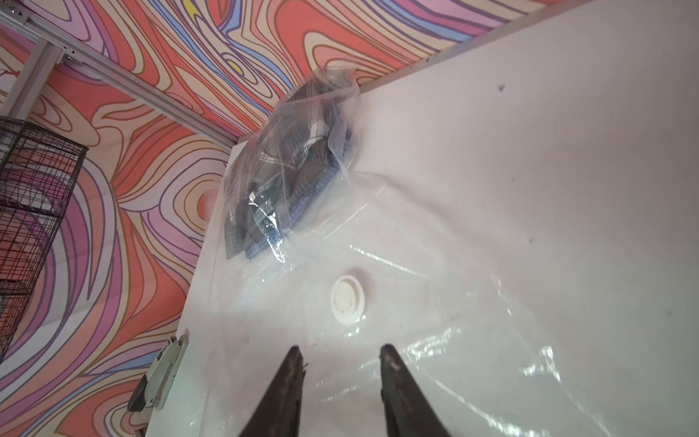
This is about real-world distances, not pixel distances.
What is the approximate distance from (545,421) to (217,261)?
1.942ft

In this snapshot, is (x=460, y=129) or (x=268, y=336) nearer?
(x=460, y=129)

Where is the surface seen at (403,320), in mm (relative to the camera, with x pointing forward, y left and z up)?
(270, -57, -102)

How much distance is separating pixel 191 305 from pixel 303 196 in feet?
1.402

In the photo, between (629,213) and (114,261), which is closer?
(629,213)

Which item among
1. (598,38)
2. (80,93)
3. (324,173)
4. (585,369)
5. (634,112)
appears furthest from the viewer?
(80,93)

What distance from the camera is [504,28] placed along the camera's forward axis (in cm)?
31.4

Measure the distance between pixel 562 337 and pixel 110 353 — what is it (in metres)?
0.808

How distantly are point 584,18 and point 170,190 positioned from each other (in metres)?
0.812

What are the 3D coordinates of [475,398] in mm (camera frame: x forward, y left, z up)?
(214, -106, -142)

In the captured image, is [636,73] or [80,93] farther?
[80,93]

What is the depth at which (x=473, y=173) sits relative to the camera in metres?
0.272

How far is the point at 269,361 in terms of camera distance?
37.0cm

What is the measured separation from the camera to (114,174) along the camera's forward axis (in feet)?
1.818

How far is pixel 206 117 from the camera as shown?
0.677 m

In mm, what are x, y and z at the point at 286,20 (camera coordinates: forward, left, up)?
(373, 95, 278)

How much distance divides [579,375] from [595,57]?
26.1 centimetres

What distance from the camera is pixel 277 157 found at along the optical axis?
0.429 metres

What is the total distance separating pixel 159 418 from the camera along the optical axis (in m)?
0.513

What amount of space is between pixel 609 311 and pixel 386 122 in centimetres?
30.5

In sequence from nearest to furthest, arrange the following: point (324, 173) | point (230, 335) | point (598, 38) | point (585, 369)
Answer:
point (585, 369), point (598, 38), point (324, 173), point (230, 335)

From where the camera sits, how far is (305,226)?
41.4cm

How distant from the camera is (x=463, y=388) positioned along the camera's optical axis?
22.1 cm
